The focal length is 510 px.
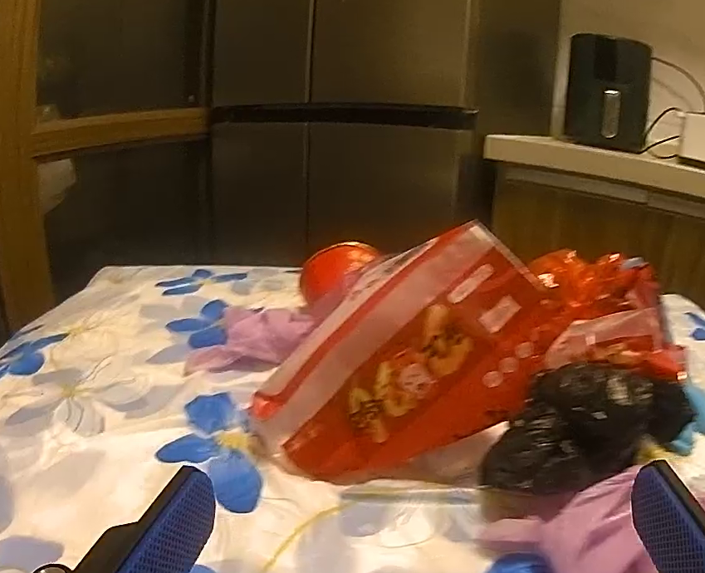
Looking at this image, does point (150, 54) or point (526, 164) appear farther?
point (150, 54)

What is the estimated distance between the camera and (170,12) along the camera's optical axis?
118.8 centimetres

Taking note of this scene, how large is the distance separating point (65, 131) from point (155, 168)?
315 mm

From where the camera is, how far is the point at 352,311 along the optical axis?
0.258 m

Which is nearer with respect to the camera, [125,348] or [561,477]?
[561,477]

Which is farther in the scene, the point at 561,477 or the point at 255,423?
the point at 255,423

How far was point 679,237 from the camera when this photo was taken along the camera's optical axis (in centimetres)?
82.5

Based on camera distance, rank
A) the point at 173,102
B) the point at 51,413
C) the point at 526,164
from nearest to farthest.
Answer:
1. the point at 51,413
2. the point at 526,164
3. the point at 173,102

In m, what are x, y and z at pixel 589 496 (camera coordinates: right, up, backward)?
(0.102, -0.090, -0.192)

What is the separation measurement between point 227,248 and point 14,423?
108.9cm

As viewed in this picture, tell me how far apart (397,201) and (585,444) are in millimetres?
834

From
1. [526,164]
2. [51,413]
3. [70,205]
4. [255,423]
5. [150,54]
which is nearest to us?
[255,423]

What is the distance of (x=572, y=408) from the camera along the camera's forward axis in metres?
0.217

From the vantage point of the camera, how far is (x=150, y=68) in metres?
1.198

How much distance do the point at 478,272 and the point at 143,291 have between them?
0.393 metres

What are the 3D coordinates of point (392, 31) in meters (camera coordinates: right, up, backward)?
(0.064, 0.497, -0.912)

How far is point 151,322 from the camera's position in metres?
0.432

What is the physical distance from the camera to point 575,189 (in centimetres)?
92.6

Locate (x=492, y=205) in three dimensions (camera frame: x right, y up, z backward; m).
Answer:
(0.292, 0.175, -1.054)

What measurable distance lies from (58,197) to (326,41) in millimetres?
692

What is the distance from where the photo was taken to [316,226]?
1.139 meters

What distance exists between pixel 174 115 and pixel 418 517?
1.248 metres

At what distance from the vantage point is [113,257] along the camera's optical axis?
122.9 centimetres
